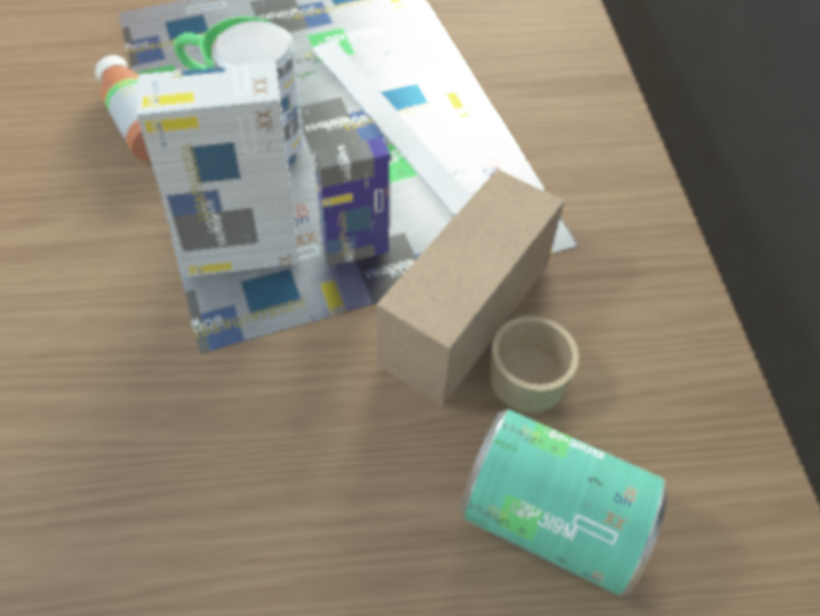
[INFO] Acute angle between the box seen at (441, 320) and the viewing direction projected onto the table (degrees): 32
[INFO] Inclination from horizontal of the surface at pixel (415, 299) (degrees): 0
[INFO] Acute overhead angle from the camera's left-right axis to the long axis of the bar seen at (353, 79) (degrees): 58
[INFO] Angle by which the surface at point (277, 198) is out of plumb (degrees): 0
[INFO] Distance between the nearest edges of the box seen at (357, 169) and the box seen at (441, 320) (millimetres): 54
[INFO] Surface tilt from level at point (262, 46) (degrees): 0
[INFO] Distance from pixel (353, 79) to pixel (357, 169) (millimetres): 243
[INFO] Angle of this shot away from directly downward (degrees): 34
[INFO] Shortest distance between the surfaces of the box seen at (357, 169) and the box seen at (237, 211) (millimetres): 20
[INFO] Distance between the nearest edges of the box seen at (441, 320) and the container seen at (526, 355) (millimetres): 8
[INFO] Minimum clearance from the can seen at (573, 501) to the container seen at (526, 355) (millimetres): 25
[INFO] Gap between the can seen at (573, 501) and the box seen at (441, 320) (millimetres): 44
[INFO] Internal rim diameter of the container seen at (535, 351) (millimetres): 52
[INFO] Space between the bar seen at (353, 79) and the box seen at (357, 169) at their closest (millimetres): 63
